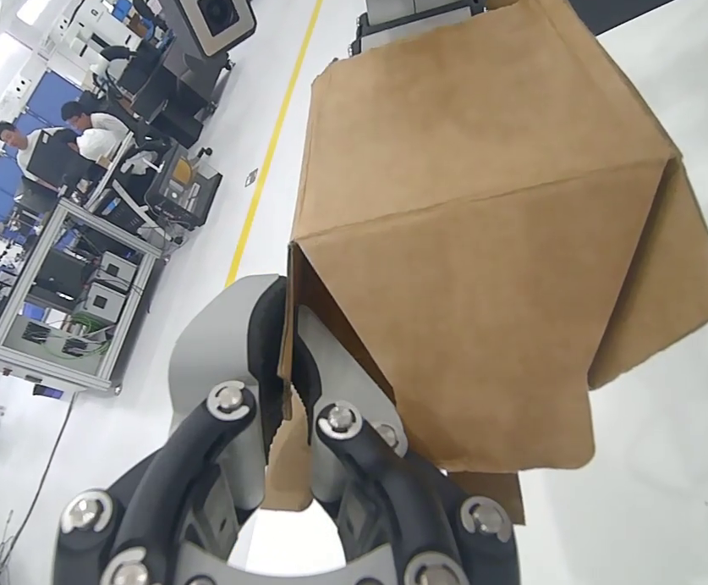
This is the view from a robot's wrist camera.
Prompt: Point (x=164, y=372): more than 400 cm from the lens or not?
Response: Nope.

Prompt: Is point (x=697, y=16) further away from the camera than point (x=323, y=30)?
Response: Nope.

Prompt: If I'm looking through this camera, how far away is point (x=596, y=158)? I need it in centimetres. Digits only.
Response: 9.2

Prompt: Please tell me the depth of point (x=539, y=434) as seen from the camera. I need it in centimetres. Digits only.
Response: 10.8

